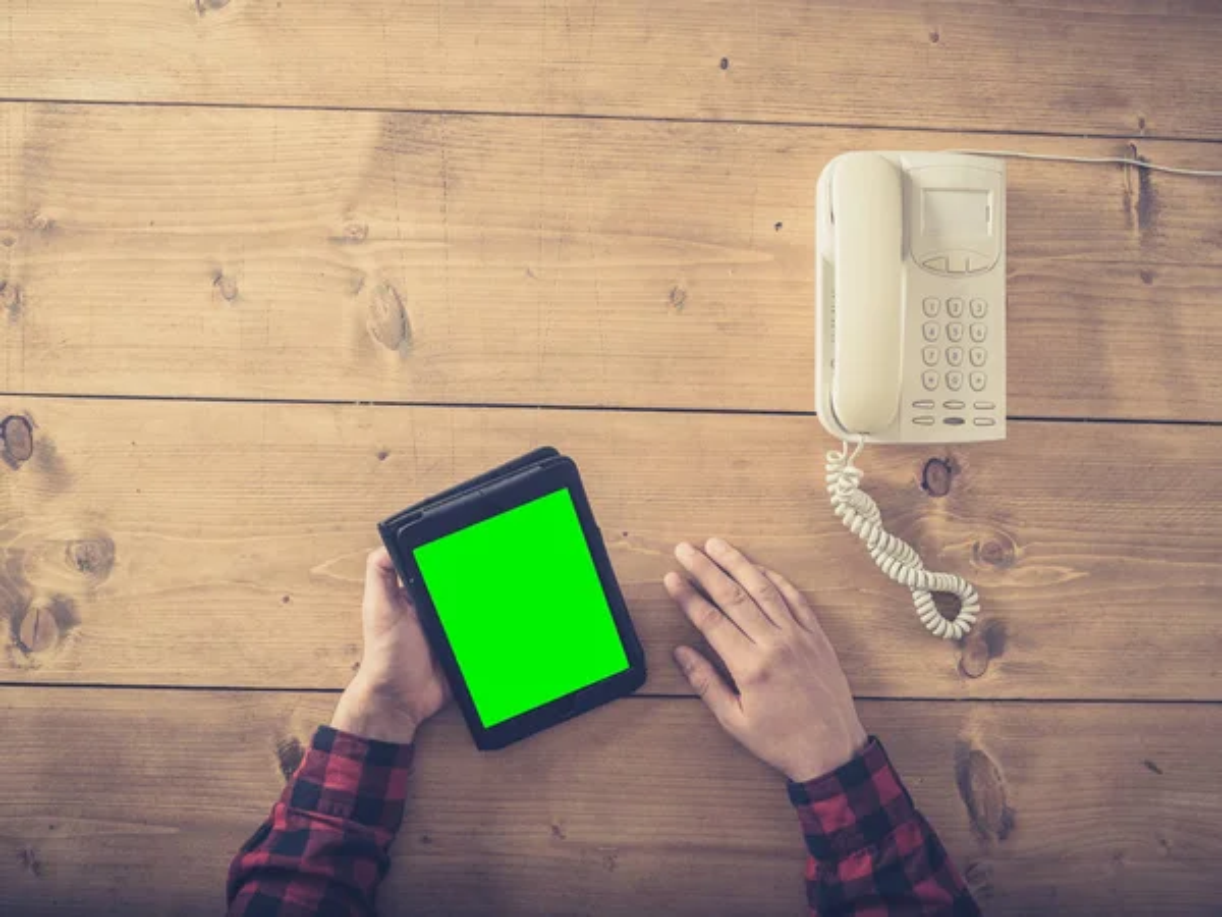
width of the tablet computer in scene - 137 millimetres
width of the telephone keypad in scene - 48 millimetres
the coiled telephone cord real-world length - 165 millimetres
point-to-point distance the coiled telephone cord seen at (897, 551)–the telephone keypad seen at (952, 361) - 142 millimetres
